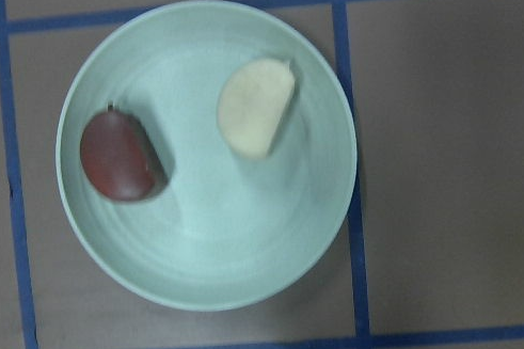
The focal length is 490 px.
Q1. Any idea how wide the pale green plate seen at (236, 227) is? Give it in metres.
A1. The real-world width of the pale green plate seen at (236, 227) is close to 0.199 meters.

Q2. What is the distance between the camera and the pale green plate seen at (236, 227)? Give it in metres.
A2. The range from the camera to the pale green plate seen at (236, 227) is 0.349 meters.

